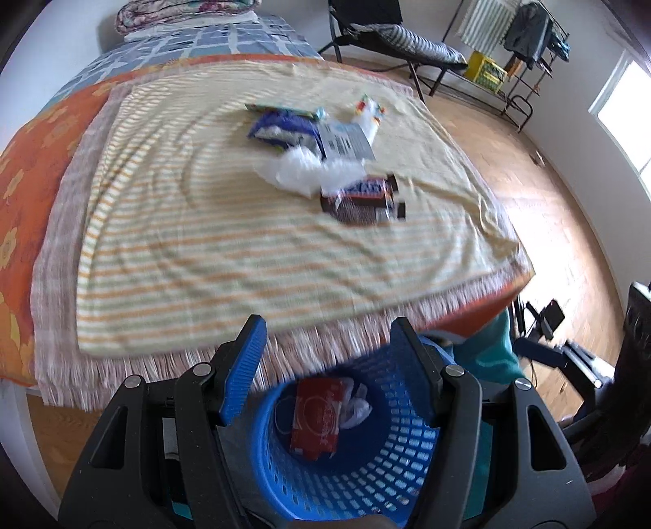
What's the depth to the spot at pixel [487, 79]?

1367mm

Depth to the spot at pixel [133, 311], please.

147mm

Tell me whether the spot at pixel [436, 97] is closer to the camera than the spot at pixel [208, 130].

Nope

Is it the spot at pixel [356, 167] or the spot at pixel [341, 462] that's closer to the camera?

The spot at pixel [356, 167]

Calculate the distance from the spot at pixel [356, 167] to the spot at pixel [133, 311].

222mm

